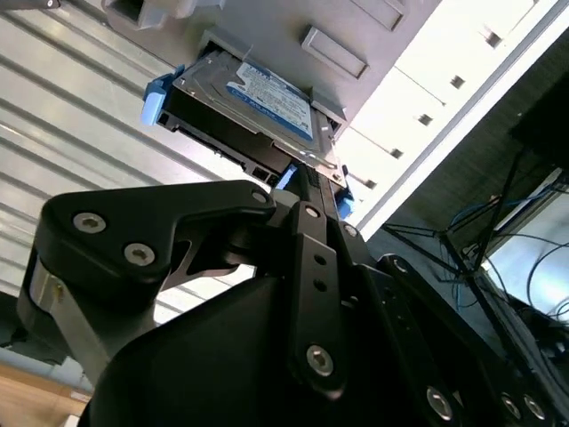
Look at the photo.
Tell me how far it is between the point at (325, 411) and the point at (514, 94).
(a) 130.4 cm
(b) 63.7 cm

a

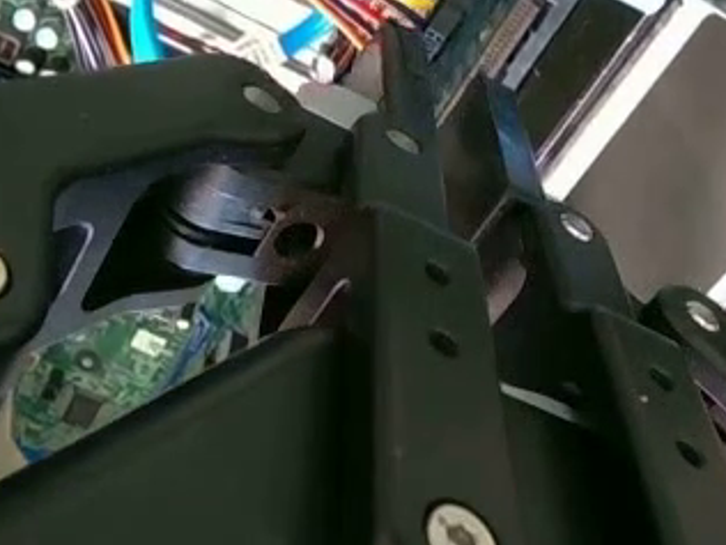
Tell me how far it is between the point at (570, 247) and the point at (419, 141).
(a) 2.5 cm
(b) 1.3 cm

a

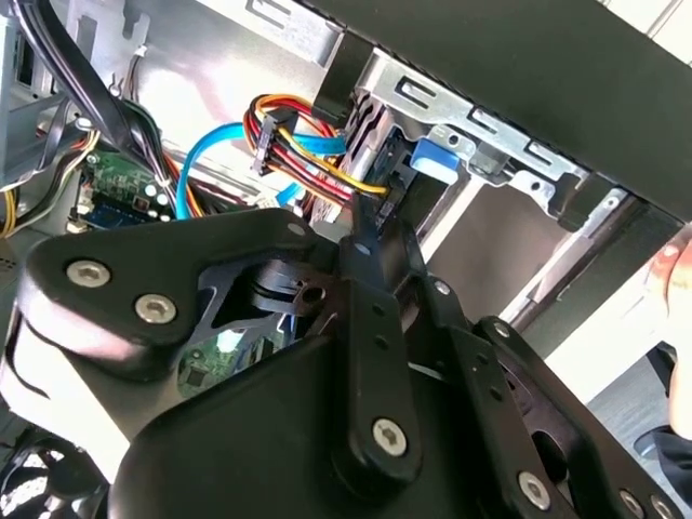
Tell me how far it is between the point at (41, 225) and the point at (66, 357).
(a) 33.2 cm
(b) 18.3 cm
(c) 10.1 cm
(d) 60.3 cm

a

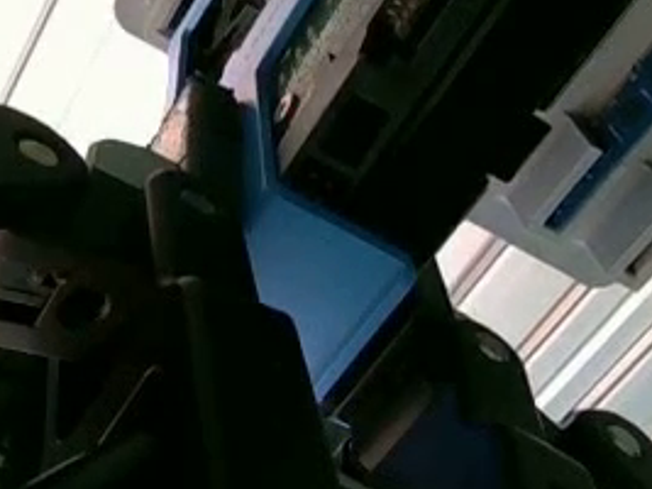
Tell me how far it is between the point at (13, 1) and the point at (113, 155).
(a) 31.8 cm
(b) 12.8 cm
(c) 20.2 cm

c

